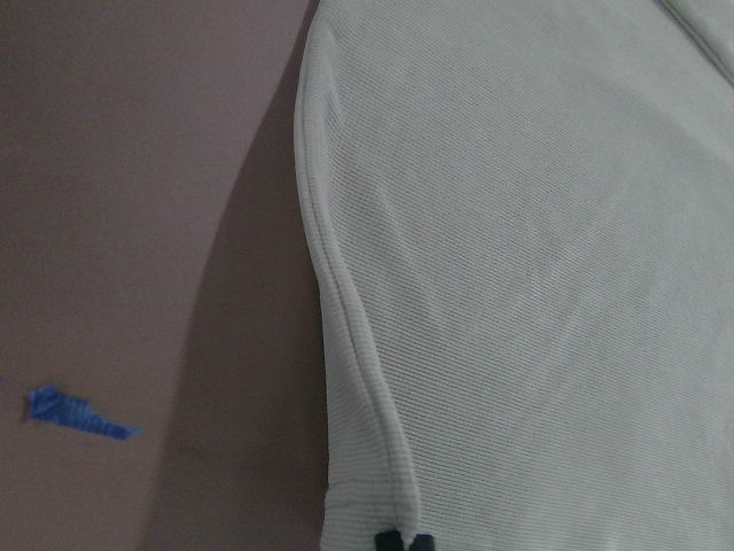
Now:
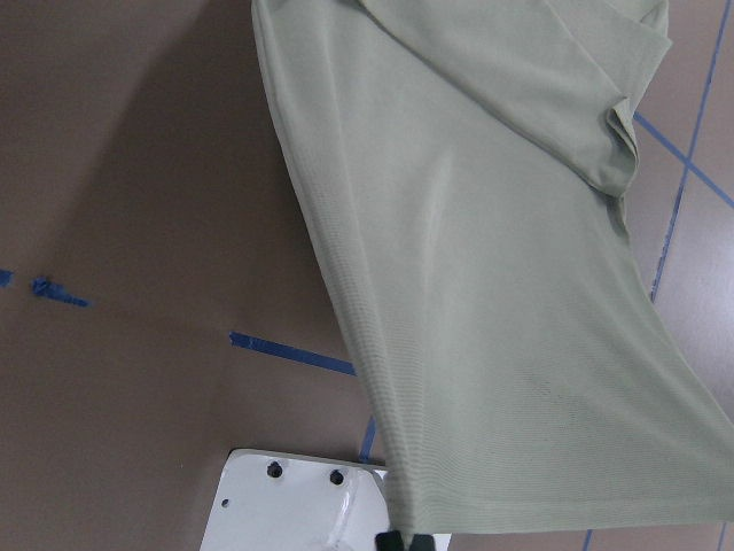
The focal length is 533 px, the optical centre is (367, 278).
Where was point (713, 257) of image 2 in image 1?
out of view
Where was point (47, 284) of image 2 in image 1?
[60, 398]
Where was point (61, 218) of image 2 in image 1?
[91, 280]
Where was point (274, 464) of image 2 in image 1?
out of view
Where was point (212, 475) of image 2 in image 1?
out of view
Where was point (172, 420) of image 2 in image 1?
out of view
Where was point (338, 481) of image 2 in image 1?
out of view
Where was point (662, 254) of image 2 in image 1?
out of view
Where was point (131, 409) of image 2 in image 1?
out of view
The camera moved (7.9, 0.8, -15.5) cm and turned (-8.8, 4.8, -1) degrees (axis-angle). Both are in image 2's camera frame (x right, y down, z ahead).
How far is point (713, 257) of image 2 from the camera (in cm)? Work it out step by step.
Match in image 1: out of view, so can't triangulate
Depth ≈ 80.5 cm
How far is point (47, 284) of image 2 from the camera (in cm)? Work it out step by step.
Match in image 1: (60, 398)
Lens distortion: small
Corrected for the turn = (60, 398) rotated by (8.8, -4.8, 1) degrees = (4, 312)
Disparity in x = 4 − 47 = -43 px
Pixels from centre = 4 − 367 = -363 px
Depth = (focal length × move right − pixels from centre × move ahead) / disparity = (533 × 7.9 − (-363) × (-15.5)) / (-43) = (4210.7 − 5626.5) / (-43) = -1415.8 / (-43) = 32.9 cm
